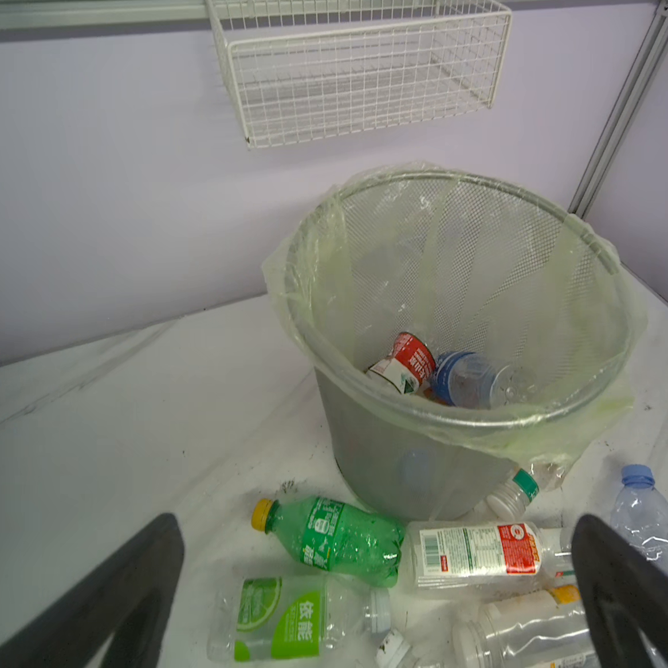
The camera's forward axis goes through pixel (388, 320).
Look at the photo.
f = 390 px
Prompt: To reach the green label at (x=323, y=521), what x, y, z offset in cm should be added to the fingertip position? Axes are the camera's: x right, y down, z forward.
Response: -5.6, 13.9, 29.4

